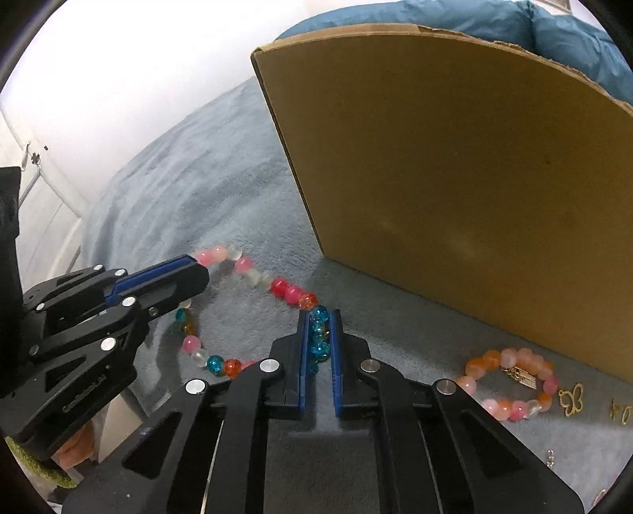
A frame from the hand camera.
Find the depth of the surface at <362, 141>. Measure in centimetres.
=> The surface at <362, 141> sits about 6.1 centimeters away.
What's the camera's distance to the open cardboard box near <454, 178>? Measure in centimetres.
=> Looks like 5.2 centimeters.
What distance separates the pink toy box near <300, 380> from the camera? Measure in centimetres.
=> No pink toy box in view, so I can't say.
